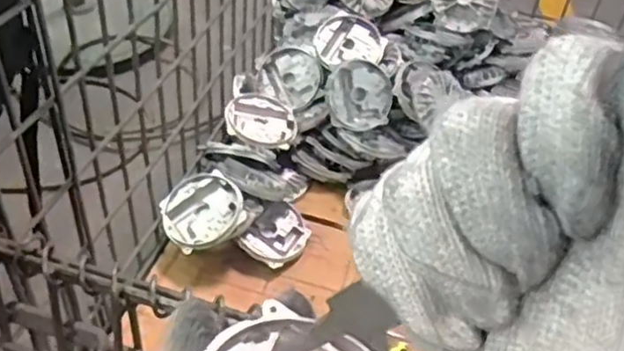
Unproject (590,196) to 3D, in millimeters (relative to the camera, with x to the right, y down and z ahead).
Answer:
(74, 6, 183)

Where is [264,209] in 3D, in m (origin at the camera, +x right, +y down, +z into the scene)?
(-0.067, 0.049, 0.965)

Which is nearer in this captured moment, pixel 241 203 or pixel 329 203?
pixel 241 203

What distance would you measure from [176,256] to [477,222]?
78.7 cm

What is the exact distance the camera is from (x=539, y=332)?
205 mm

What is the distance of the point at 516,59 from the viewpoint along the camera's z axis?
1.211m

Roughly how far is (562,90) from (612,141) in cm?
1.8

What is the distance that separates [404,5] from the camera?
1.236m

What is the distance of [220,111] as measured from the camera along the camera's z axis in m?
1.102

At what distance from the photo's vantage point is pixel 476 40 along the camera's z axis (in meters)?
1.195

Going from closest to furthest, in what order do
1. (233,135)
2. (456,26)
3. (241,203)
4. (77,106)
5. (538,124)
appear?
(538,124) < (241,203) < (233,135) < (456,26) < (77,106)

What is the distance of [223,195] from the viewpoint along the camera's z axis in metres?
0.928

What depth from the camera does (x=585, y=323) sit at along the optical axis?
0.636 feet

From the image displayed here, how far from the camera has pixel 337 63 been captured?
43.41 inches

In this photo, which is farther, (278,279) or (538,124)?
(278,279)

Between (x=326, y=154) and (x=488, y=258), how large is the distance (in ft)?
2.847

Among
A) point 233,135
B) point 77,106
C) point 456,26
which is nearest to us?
point 233,135

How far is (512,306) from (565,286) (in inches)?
0.67

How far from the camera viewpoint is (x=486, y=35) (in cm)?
119.2

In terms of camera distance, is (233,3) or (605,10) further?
(605,10)

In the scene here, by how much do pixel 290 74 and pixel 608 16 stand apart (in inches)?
23.90

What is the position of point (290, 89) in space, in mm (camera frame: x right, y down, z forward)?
(-35, -144, 1141)

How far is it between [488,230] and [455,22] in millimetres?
1052
